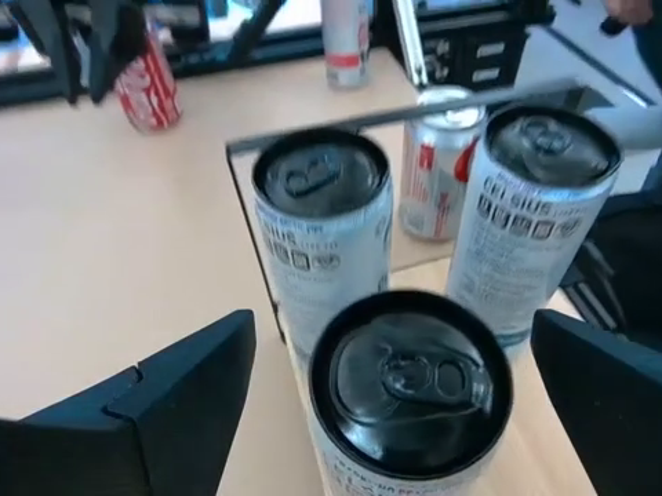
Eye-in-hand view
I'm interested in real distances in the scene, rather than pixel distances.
### Find the distance between the point at <342, 175> and the point at <330, 193>.
Around 0.4 inches, point to point.

### Let me check the distance from the point at <53, 93> to the point at <188, 273>.
It comes to 15.8 inches.

### Depth estimate for the point at <330, 193>, please.
6.8 inches, roughly.

### Quick one: the point at <188, 273> nearer the lens than the point at <342, 175>?
no

### For this photo, is the point at <563, 207> or the point at <53, 93> closer to the camera?
The point at <563, 207>, it seems.

### Could you estimate how far the point at <395, 444> is from the camera?
4.3 inches or so.

### how far is it the point at <395, 444> to the point at <439, 54>
~28.8 inches

### I want to know how far the point at <439, 54> is from the camera.
It's 28.4 inches away.

